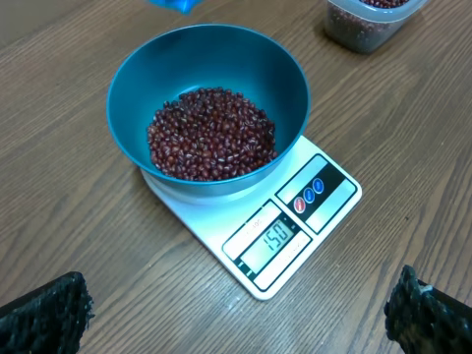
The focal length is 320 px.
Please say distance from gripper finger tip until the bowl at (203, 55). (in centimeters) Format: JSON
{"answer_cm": 27.7}
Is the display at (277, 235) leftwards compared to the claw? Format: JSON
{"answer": false}
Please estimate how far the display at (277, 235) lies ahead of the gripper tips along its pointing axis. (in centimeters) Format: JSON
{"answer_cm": 17.3}
